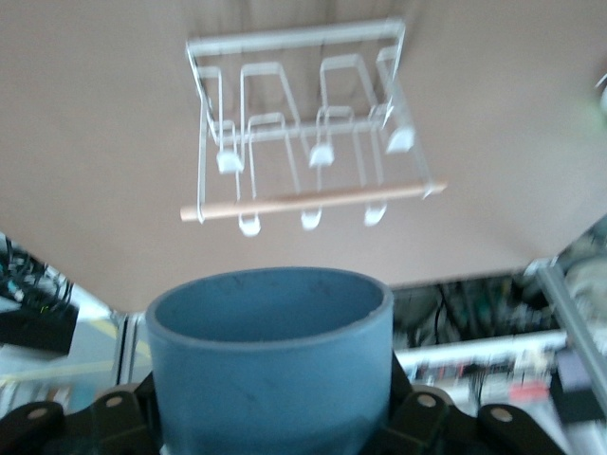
### State how much farther from the camera the point at (x=520, y=126) is than the blue cup at (x=271, y=354). I need it in mm.
Approximately 453 millimeters.

### What's the camera's distance to the point at (x=246, y=264) (mm)?
About 818 millimeters.

### Let me know the depth of the point at (x=493, y=147). I need it in mm.
Somewhere near 576 millimeters.

### Which one is farther, camera-wise: the point at (x=82, y=223) or the point at (x=34, y=51)?
I'd go with the point at (x=82, y=223).

### How far away from the viewer does the point at (x=165, y=158) sit (mm)?
517 millimeters or so.

### What is the depth value of the point at (x=305, y=370) (mm)?
91 millimeters, roughly.

